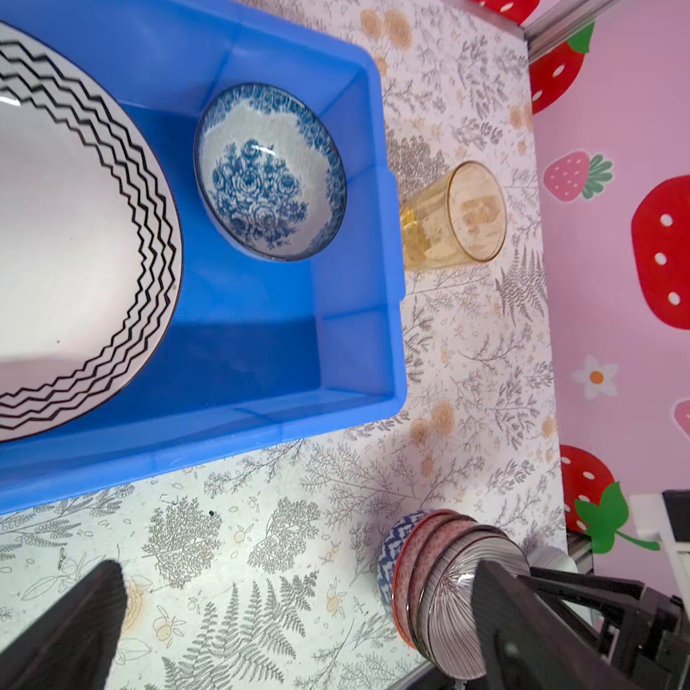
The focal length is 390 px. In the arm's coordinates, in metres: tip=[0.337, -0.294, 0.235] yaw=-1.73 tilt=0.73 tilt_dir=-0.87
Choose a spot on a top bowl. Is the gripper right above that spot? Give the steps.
Top bowl: pixel (268, 168)
Spot straight below the gripper: (172, 479)
Error right in the picture ~ 0.087 m
Error up in the picture ~ 0.210 m
Picture right, in the arm's axes = (cos(yaw), sin(yaw)) = (cos(-1.73), sin(-1.73)) = (-0.159, -0.987)
Picture up, in the arm's axes = (-sin(yaw), cos(yaw)) = (0.987, -0.159)
Move = error right * picture right + error up * picture up = 0.087 * (-0.159, -0.987) + 0.210 * (0.987, -0.159) = (0.193, -0.119) m
Target = tip + move = (0.337, -0.294) + (0.193, -0.119) = (0.530, -0.413) m
Distance to move = sqrt(0.193**2 + (-0.119)**2) = 0.227 m
Lined up (within 0.02 m)? 0.227 >= 0.02, so no
